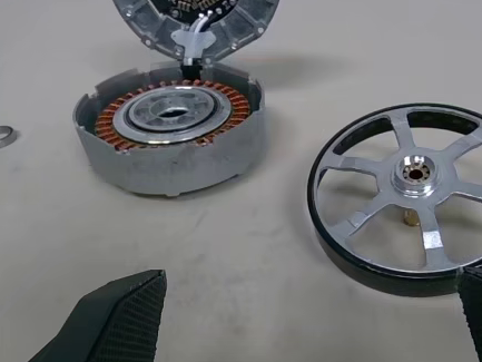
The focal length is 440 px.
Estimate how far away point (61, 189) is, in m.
0.217
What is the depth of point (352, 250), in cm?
16.2
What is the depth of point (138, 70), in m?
0.247
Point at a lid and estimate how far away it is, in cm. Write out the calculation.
Position in the image: (190, 13)
Opposite edges: (121, 16), (273, 16)
Span in pixels = 273 - 121 = 152 px
True span ≈ 8.2 cm
Distance = focal length * true span / span in pixels = 440 * 8.2 / 152 = 23.7 cm
